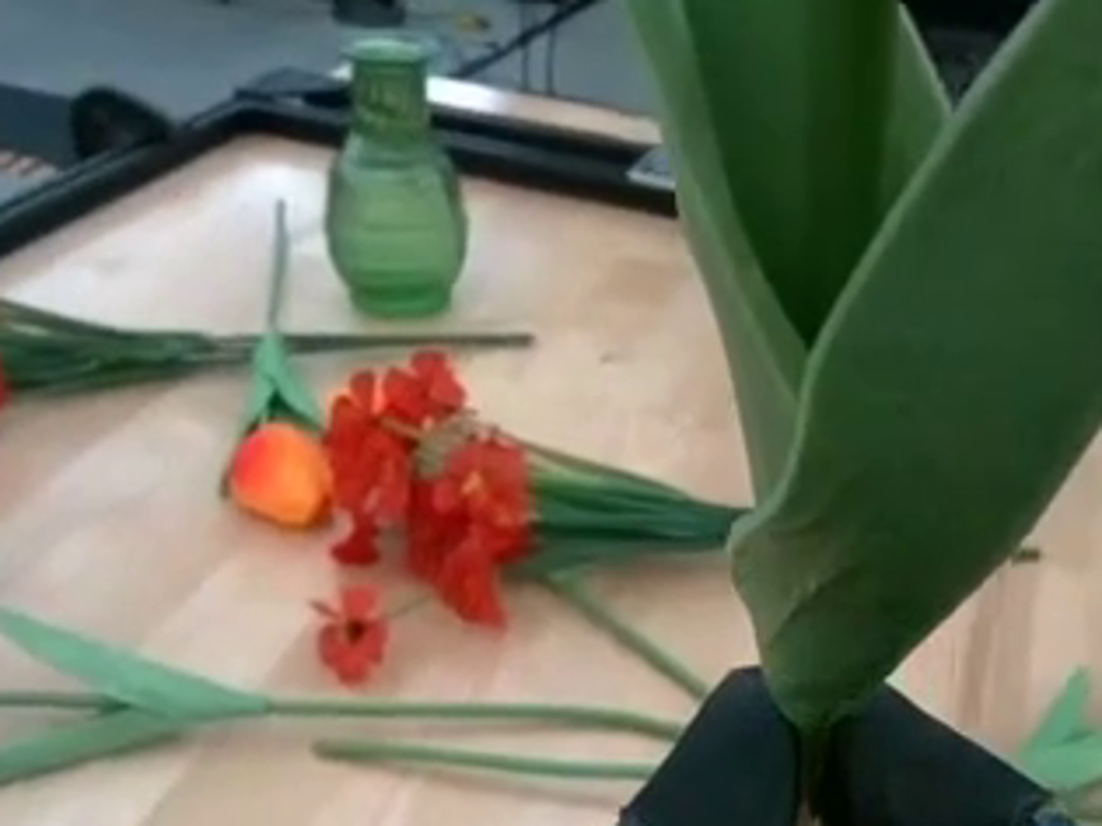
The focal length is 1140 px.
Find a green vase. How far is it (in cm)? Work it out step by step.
Location: (390, 187)
Opposite edges: (397, 40), (397, 316)
Size in the image = 316 − 40 = 276 px
Real size ≈ 13.4 cm
Depth = focal length × real size ÷ size in the image = 1140 × 13.4 ÷ 276 = 55.3 cm
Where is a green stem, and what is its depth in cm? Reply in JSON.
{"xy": [351, 750], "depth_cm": 36.9}
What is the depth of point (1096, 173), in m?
0.070
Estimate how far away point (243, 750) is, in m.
0.366
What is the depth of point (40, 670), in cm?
38.4
